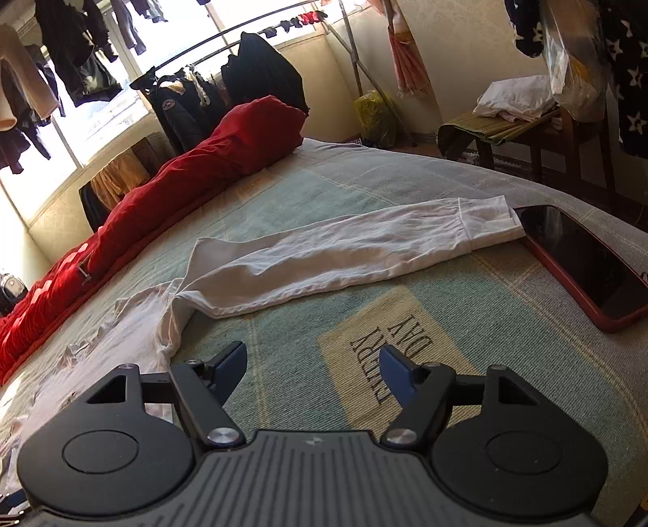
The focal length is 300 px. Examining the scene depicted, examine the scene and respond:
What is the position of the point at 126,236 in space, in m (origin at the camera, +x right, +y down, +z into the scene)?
(-0.507, -0.115, 0.698)

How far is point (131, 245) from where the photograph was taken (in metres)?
0.715

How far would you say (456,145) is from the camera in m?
0.909

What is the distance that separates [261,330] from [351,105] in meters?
2.627

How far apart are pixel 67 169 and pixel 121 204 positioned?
6.143 ft

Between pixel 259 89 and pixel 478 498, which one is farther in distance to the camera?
pixel 259 89

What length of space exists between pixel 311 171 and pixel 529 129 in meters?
0.579

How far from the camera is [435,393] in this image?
72 mm

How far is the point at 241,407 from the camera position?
0.647 ft

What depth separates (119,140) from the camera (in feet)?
6.109

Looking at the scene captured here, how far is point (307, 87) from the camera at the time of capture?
7.150 feet

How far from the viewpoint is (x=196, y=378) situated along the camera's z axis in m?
0.080

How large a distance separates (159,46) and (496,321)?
272.9cm

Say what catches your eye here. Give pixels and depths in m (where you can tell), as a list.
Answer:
- green checked bedsheet [506,345]: 0.150 m
- red case [583,259]

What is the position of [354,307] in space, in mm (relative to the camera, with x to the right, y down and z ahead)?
(31, 22, 229)

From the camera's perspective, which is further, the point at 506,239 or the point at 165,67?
the point at 165,67

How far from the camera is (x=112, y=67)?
1.496 m

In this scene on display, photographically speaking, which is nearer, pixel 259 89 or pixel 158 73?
pixel 158 73
